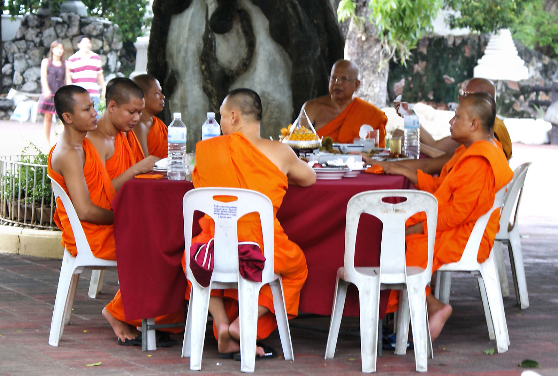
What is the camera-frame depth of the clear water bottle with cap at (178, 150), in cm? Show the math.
Edges: (177, 112), (177, 180)
Actual size across the line of sight ~ 35.7 cm
Size in the image = 180 - 112 = 68 px
Focal length ~ 1350 px
Depth = focal length * actual size / size in the image = 1350 * 35.7 / 68 = 708.8 cm
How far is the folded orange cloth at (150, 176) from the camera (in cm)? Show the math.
Edges: (135, 175), (163, 176)
Actual size across the line of sight ~ 13.9 cm
Size in the image = sqrt((163 - 135)**2 + (176 - 175)**2) = 28 px
Depth = focal length * actual size / size in the image = 1350 * 13.9 / 28 = 670.2 cm
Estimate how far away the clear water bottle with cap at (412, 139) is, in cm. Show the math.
Edges: (412, 114), (411, 158)
Actual size across the line of sight ~ 28.7 cm
Size in the image = sqrt((412 - 411)**2 + (158 - 114)**2) = 44 px
Depth = focal length * actual size / size in the image = 1350 * 28.7 / 44 = 880.6 cm
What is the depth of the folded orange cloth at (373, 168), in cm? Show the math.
Edges: (364, 171), (383, 171)
Actual size across the line of sight ~ 10.0 cm
Size in the image = 383 - 364 = 19 px
Depth = focal length * actual size / size in the image = 1350 * 10.0 / 19 = 710.5 cm
